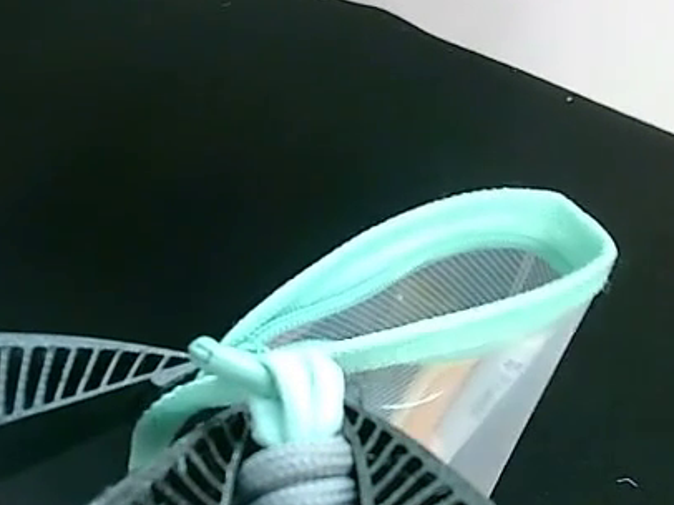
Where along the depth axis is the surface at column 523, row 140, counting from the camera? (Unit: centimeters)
48.8 centimeters
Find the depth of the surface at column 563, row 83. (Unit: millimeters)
510 millimeters
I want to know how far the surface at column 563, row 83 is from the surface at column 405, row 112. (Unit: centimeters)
10.9 centimeters
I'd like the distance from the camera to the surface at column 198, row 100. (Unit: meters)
0.517 meters
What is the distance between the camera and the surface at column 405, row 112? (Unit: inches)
19.9 inches
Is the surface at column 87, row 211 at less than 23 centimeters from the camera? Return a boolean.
False
